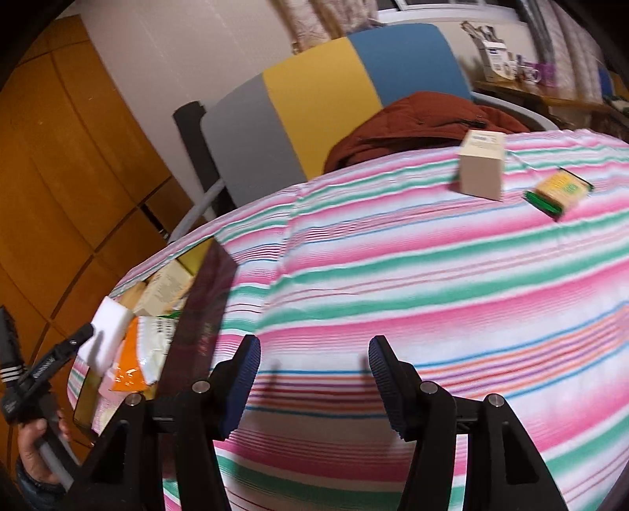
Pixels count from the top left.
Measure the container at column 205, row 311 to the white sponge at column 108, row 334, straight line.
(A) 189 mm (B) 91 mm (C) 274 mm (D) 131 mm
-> (D) 131 mm
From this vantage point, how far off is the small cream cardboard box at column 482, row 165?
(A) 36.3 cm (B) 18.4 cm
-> (B) 18.4 cm
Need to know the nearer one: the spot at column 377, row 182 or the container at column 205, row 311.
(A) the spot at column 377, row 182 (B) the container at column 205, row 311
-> (B) the container at column 205, row 311
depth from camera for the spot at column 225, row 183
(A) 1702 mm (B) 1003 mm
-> (B) 1003 mm
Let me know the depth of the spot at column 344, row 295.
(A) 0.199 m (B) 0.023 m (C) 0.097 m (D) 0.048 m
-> (A) 0.199 m
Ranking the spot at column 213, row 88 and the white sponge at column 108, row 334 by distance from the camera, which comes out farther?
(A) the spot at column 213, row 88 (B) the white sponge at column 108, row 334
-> (A) the spot at column 213, row 88
